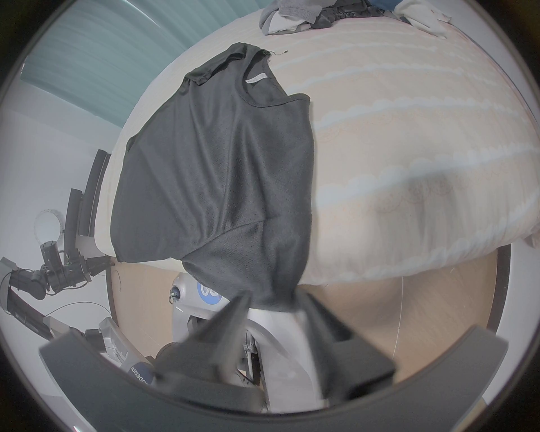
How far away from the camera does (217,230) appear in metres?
0.148

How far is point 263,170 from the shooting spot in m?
0.127

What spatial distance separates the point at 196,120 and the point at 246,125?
115 millimetres

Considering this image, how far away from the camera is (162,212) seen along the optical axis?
7.43 inches

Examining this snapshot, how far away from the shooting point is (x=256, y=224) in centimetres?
14.0

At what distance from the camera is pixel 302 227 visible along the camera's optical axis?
0.356 ft

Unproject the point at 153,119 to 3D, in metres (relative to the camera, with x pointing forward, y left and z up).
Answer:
(0.312, 0.350, 0.289)

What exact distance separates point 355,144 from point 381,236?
0.267 feet

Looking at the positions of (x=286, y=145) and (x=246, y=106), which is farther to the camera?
(x=246, y=106)

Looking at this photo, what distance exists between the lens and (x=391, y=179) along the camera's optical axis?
0.095m

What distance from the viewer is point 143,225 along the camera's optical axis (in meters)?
0.216

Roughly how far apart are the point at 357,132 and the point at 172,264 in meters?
0.275

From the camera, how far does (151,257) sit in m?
0.198

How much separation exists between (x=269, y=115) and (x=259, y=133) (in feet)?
0.089

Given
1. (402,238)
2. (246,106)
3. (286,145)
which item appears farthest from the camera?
(246,106)

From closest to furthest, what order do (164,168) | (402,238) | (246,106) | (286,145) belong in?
(402,238), (286,145), (246,106), (164,168)

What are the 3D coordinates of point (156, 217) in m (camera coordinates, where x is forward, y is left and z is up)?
(0.196, 0.180, -0.002)

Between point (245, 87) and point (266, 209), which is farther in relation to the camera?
point (245, 87)

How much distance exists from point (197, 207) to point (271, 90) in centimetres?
17.3

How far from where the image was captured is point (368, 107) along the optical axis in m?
0.107

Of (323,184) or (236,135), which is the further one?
(236,135)

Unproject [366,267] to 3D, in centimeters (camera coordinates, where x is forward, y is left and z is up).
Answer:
(10.3, -8.0, -4.2)
